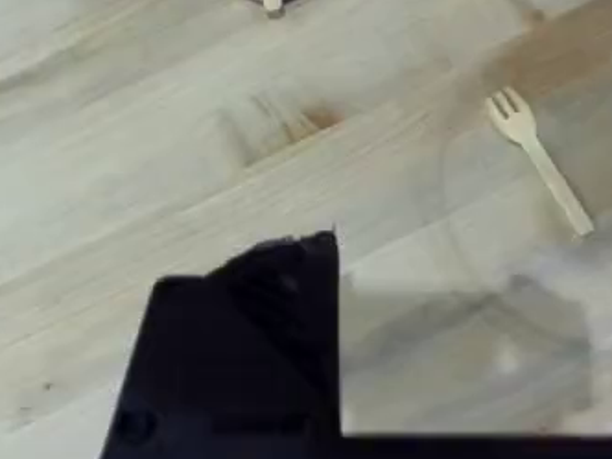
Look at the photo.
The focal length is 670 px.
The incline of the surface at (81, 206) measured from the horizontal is 0 deg.
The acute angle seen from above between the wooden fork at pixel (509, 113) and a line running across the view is 66 deg.
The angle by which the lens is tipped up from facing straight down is 9 deg.
